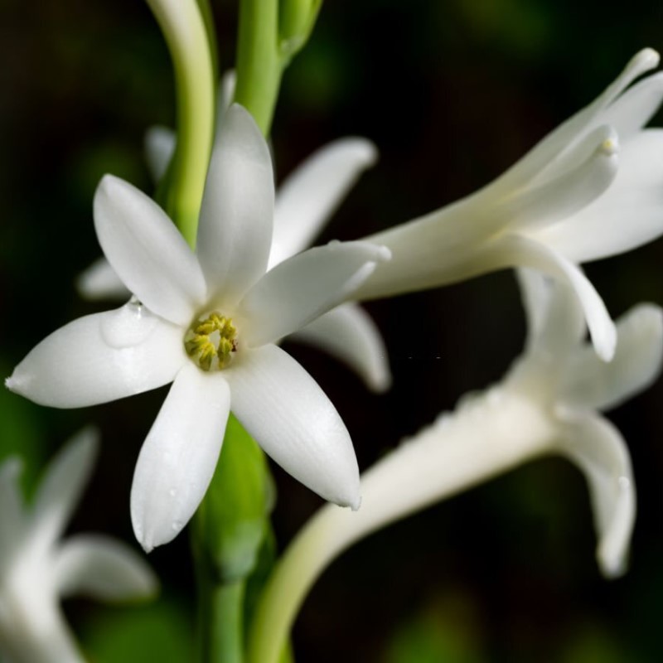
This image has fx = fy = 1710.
A gripper closing on the white petal at x=236, y=208 needs an opening of about 0.6 cm.
Measured along its longest side, the white petal at x=236, y=208 is about 1.7 cm.
